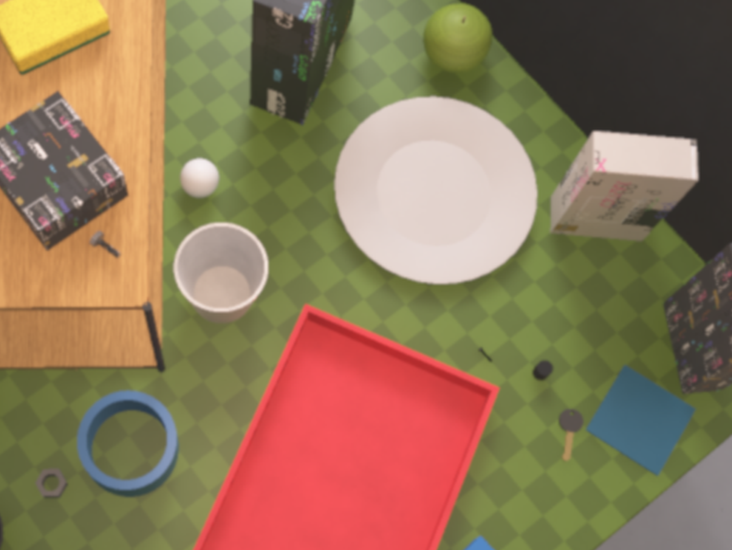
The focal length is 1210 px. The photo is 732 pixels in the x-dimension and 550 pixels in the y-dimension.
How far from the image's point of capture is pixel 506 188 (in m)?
1.282

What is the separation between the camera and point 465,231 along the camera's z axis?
1.268 metres

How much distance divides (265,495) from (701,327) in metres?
0.441

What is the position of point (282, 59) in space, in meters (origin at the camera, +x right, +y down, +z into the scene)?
(-0.081, -0.210, 1.177)

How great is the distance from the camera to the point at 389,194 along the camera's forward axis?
1273 millimetres

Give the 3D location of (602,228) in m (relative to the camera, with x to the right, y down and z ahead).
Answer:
(0.239, -0.047, 1.261)

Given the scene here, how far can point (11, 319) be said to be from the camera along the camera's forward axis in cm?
118.1

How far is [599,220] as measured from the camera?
124.2cm

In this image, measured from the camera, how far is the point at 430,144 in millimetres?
1296

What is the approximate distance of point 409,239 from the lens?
125.9 cm

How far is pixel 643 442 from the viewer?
1.218m

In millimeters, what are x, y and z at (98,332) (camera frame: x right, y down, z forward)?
(-266, 57, 1187)

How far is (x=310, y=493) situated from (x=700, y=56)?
0.598 metres

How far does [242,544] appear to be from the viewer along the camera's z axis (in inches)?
45.03
